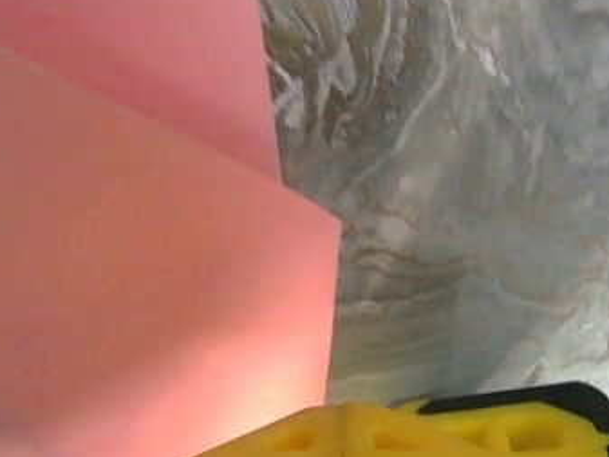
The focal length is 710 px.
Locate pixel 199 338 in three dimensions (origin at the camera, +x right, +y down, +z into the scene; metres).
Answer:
(-0.016, 0.017, 0.113)

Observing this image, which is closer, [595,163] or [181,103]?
[181,103]

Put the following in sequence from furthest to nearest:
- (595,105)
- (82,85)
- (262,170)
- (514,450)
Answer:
(595,105)
(514,450)
(262,170)
(82,85)

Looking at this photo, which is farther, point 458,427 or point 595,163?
point 595,163

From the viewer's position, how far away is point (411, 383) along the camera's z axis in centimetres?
16.0

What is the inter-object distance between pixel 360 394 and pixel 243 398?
0.110ft

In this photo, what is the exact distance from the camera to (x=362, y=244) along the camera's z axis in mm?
134

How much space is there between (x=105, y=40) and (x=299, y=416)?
0.053 metres

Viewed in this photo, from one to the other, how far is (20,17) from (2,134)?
0.014 meters

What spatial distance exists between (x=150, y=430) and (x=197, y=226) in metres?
0.033

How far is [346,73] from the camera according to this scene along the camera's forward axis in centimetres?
11.8

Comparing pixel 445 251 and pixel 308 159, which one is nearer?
pixel 308 159

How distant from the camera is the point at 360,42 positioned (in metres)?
0.118

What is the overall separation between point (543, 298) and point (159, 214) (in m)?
0.124

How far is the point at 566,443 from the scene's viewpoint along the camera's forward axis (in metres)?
0.131

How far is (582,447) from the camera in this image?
0.129 meters

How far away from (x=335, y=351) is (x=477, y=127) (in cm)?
5.5

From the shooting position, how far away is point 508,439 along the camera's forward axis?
13.9 centimetres

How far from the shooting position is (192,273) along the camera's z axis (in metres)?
0.108

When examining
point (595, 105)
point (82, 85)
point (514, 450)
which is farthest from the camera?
point (595, 105)

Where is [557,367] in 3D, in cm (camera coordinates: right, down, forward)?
(7.4, 4.1, 20.9)

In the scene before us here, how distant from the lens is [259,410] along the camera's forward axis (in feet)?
0.417

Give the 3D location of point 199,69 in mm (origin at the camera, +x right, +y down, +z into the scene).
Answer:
(-15, -23, 100)
